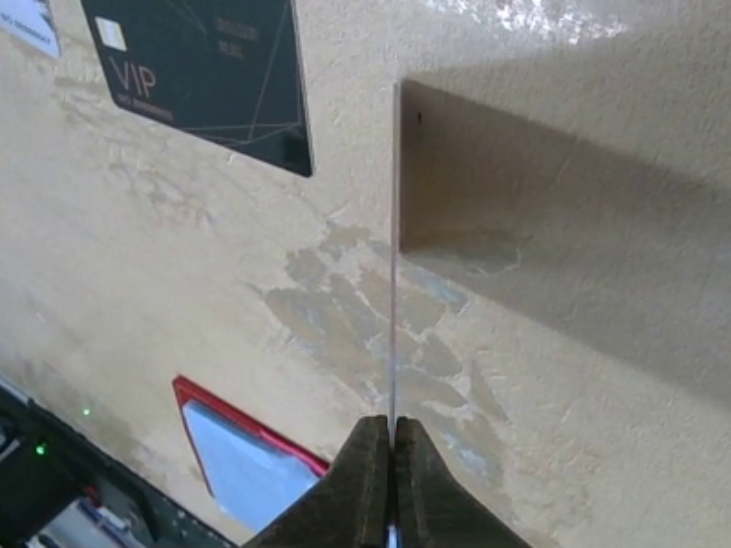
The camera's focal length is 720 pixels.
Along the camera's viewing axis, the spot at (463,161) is 16.9 centimeters out.
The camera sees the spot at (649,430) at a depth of 18.0 centimeters.
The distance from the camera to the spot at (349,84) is 17.9 centimeters.
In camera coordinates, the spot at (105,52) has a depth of 23.3 centimeters.
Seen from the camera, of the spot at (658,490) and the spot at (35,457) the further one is the spot at (35,457).
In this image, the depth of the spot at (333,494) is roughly 9.6 centimeters.
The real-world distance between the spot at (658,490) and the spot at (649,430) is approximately 2.3 centimeters.
